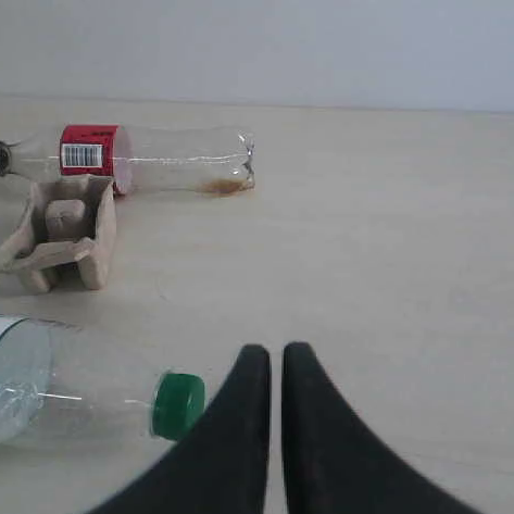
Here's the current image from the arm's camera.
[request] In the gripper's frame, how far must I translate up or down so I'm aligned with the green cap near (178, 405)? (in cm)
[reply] 9.8cm down
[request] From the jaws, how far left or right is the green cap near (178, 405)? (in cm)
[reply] 4.8cm to the left
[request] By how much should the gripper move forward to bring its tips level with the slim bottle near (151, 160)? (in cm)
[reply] 38.6cm
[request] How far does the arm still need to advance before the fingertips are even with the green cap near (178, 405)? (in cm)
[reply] 11.9cm
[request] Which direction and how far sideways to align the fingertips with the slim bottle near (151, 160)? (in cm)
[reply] 11.3cm to the left
